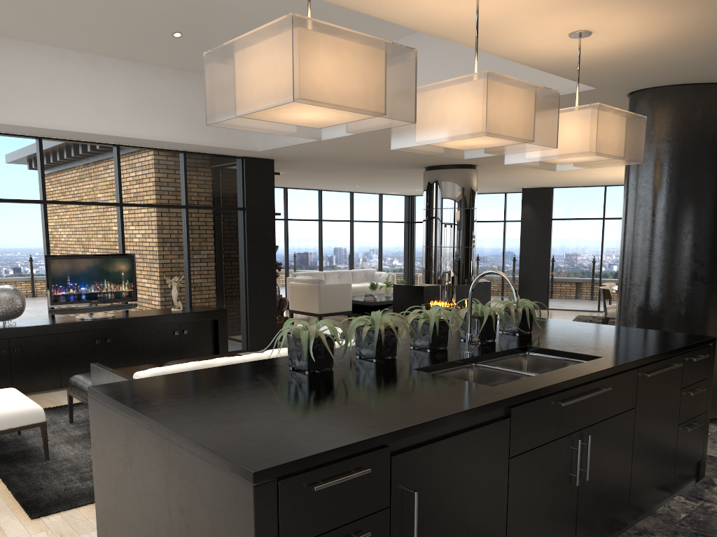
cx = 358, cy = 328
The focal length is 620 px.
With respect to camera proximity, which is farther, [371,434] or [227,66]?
[227,66]

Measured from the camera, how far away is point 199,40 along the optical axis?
6.64 m

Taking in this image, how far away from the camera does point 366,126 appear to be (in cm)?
241

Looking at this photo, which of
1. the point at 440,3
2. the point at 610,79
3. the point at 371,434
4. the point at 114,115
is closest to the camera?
the point at 371,434

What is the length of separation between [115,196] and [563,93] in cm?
527

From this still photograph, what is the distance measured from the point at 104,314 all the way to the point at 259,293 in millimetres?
2359

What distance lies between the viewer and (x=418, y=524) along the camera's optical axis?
6.39 ft

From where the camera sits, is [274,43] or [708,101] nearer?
[274,43]

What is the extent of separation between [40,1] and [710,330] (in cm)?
636

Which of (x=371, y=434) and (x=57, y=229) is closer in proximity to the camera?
(x=371, y=434)

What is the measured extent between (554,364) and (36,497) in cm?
323

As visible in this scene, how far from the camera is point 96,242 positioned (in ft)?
24.3

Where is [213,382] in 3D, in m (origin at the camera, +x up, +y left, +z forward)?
(-0.22, 0.57, 2.43)

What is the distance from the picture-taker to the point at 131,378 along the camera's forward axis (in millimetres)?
3923

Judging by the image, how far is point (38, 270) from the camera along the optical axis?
700cm

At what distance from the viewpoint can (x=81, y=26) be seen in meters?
6.05

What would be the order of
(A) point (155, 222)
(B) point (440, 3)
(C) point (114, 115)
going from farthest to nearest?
1. (A) point (155, 222)
2. (C) point (114, 115)
3. (B) point (440, 3)

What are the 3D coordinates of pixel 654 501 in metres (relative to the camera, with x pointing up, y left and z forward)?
(-0.92, -1.55, 3.25)

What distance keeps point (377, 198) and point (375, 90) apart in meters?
13.9

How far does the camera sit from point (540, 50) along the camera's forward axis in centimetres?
368

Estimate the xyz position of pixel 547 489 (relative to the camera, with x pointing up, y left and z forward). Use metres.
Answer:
(-0.65, -0.75, 2.46)

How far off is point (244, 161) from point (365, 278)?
7.02m

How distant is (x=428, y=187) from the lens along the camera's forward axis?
9.71 meters
